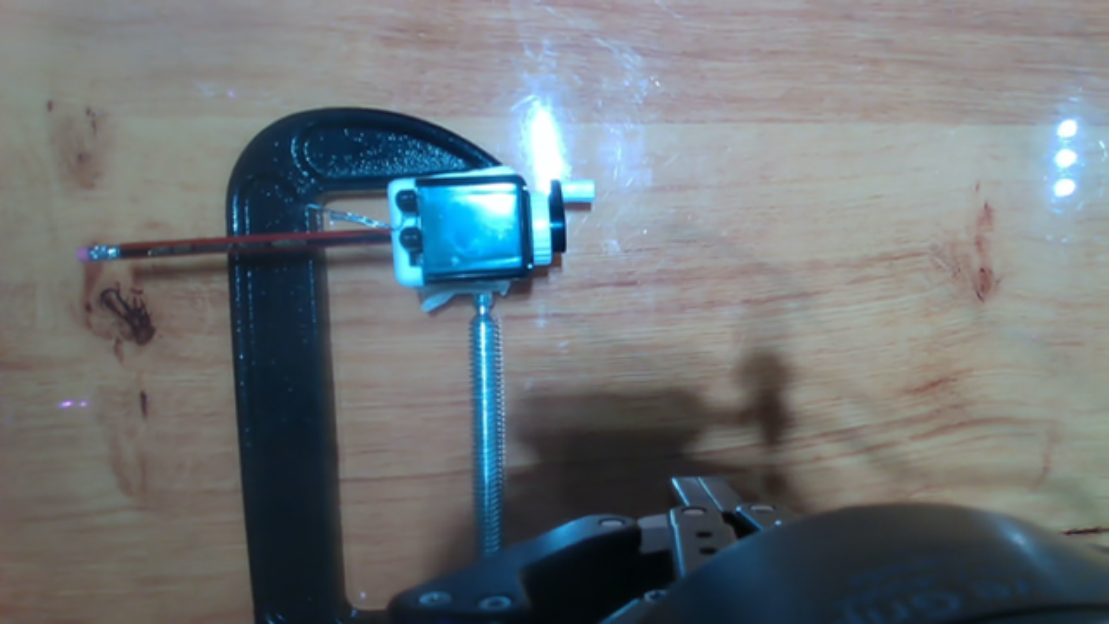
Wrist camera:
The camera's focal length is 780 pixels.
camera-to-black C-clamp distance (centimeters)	40
